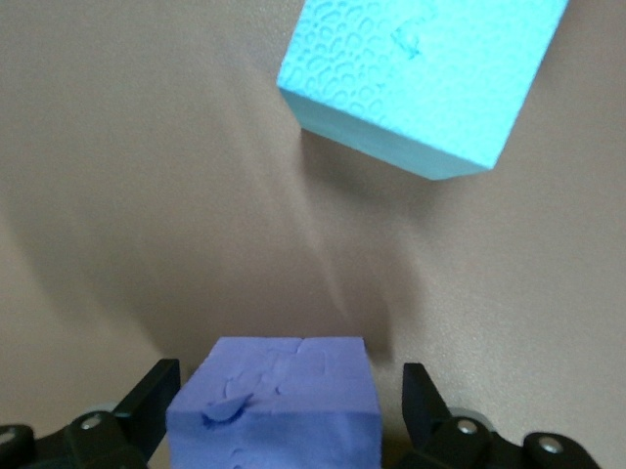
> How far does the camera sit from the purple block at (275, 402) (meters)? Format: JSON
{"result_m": 0.111}
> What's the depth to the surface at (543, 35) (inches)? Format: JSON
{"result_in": 3.5}
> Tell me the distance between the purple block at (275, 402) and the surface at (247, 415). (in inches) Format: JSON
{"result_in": 0.4}
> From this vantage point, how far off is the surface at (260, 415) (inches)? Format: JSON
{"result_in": 4.2}
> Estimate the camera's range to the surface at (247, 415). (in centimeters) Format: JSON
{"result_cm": 10.6}
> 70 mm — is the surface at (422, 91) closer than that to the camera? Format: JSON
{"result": false}
